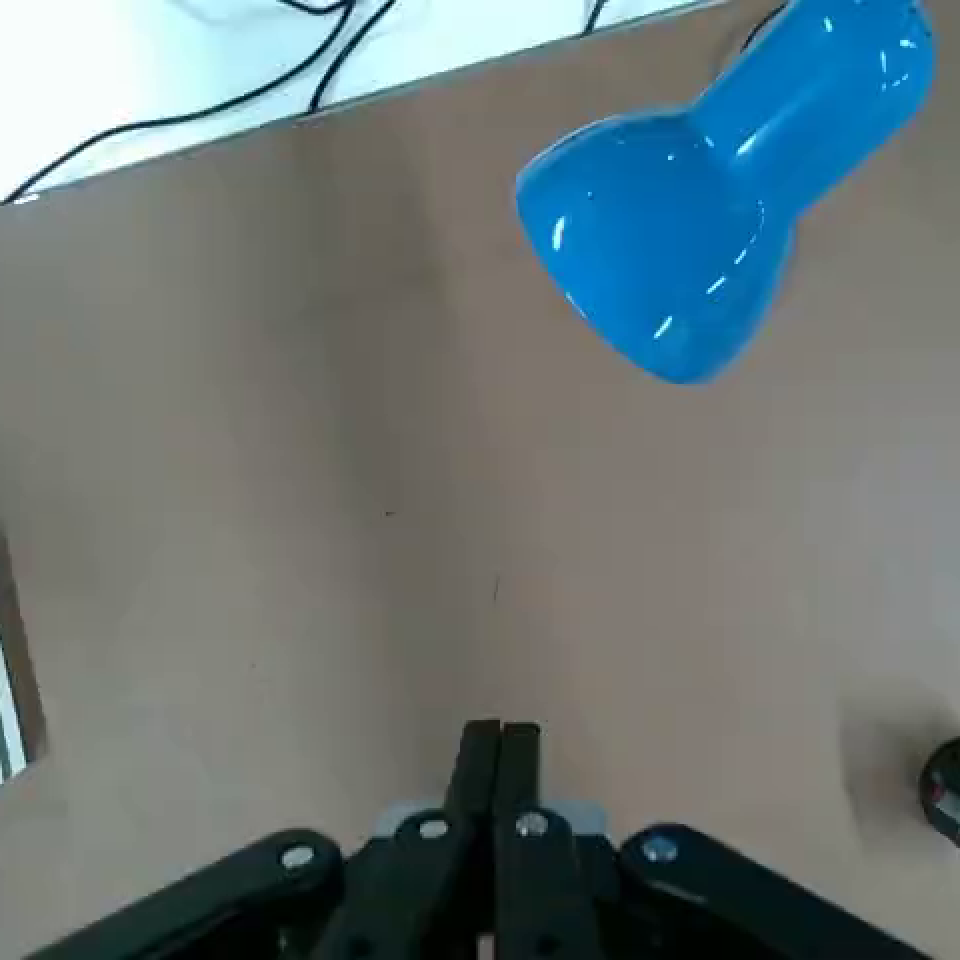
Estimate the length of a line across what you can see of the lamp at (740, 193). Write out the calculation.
Real size ≈ 13.1 cm
Edge pixels: (567, 299), (933, 76)
Size in pixels = √((933 − 567)² + (299 − 76)²) = 429 px
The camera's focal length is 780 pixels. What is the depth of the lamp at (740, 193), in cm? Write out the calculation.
Distance from the camera = focal length × real size ÷ size in pixels = 780 × 13.1 ÷ 429 = 23.8 cm
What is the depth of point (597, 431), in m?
0.570
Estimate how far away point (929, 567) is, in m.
0.567
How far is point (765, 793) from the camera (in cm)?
57.4
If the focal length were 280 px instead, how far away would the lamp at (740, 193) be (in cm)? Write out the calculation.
Distance from the camera = focal length × real size ÷ size in pixels = 280 × 13.1 ÷ 429 = 8.6 cm
